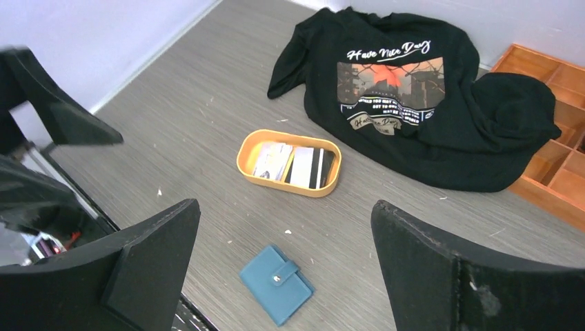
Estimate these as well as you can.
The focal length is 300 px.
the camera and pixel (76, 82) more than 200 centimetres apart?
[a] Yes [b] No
b
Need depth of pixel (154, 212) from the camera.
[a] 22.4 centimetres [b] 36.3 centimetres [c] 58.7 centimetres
c
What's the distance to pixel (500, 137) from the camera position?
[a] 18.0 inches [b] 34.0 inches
a
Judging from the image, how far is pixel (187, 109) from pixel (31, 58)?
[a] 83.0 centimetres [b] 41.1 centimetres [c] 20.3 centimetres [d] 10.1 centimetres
b
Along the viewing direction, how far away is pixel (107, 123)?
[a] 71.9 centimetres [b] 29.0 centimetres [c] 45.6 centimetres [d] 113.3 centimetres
a
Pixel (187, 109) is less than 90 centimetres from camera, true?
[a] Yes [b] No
a
